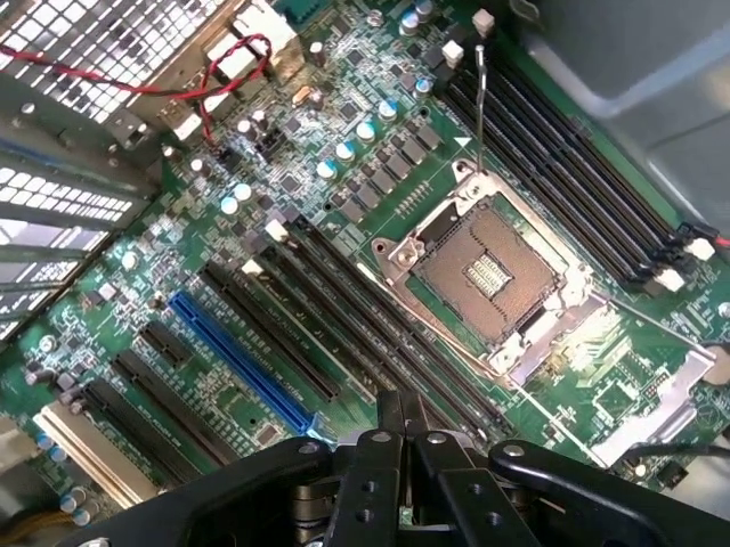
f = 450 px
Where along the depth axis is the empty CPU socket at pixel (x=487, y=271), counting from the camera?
Approx. 22.3 cm.

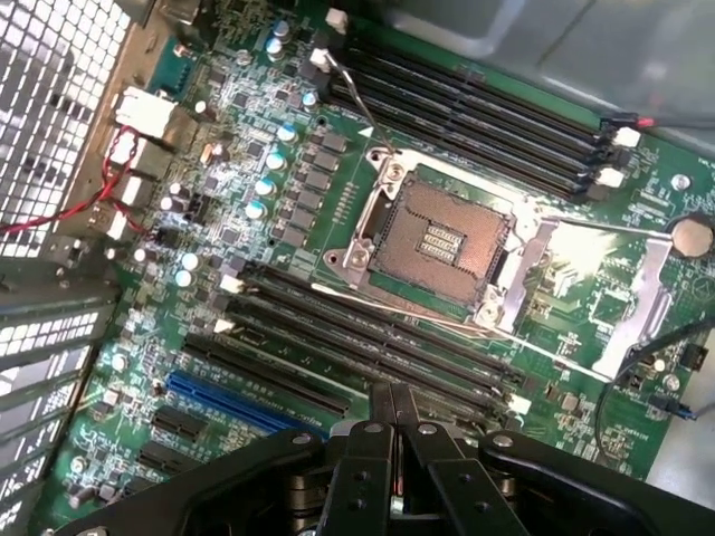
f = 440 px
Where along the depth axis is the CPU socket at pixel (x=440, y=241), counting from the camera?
Approx. 22.2 cm.

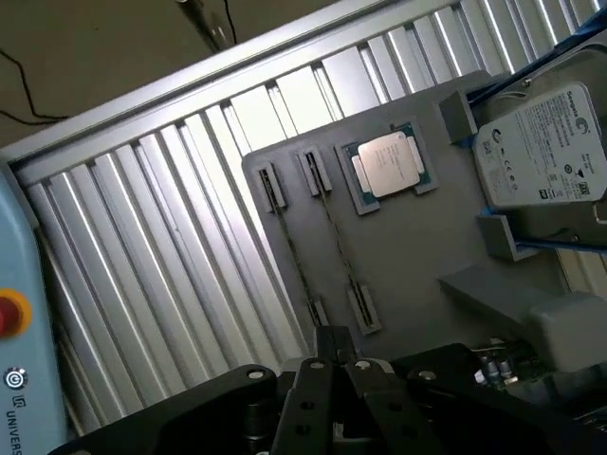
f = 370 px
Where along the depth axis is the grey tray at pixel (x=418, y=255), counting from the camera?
Approx. 29.6 cm.

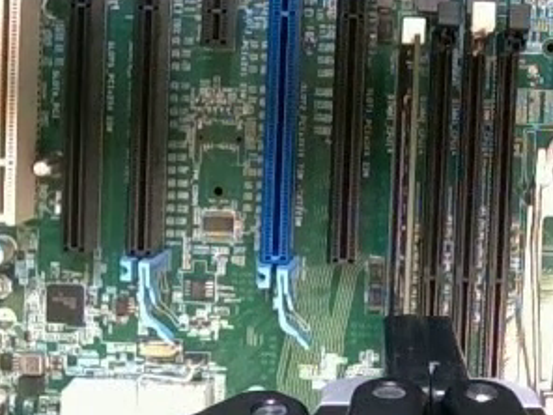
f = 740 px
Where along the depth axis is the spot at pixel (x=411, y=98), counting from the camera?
Approx. 22.4 cm.

